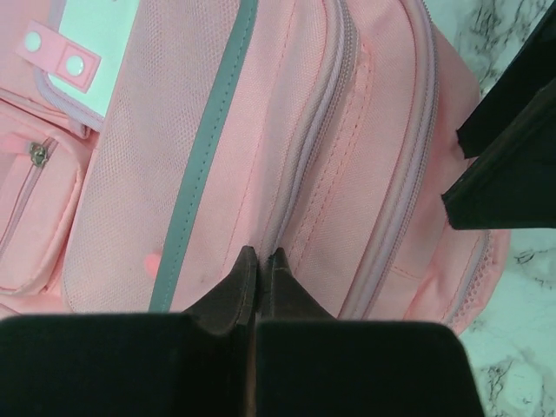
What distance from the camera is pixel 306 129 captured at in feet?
0.41

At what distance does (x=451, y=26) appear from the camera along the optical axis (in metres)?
0.24

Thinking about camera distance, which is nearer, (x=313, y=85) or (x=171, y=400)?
(x=171, y=400)

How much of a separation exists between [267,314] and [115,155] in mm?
127

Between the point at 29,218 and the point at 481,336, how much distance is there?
0.34 m

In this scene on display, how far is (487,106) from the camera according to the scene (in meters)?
0.14

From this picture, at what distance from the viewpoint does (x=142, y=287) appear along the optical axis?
0.578ft

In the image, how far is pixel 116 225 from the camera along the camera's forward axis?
172 millimetres

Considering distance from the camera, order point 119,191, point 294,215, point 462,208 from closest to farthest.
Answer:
point 462,208
point 294,215
point 119,191

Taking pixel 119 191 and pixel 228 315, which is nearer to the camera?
pixel 228 315

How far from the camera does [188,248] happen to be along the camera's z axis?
0.517 feet

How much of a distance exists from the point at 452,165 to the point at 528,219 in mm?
71

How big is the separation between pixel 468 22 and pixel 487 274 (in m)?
0.18

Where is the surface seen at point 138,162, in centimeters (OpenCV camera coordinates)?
(-6.9, -2.4, 16.4)

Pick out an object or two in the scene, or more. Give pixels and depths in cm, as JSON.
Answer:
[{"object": "pink student bag", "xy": [365, 148], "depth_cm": 13.8}]

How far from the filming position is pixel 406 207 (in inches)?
5.33

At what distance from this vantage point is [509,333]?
25.0cm

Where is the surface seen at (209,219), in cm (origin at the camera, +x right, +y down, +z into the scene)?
(-3.2, 0.3, 15.4)
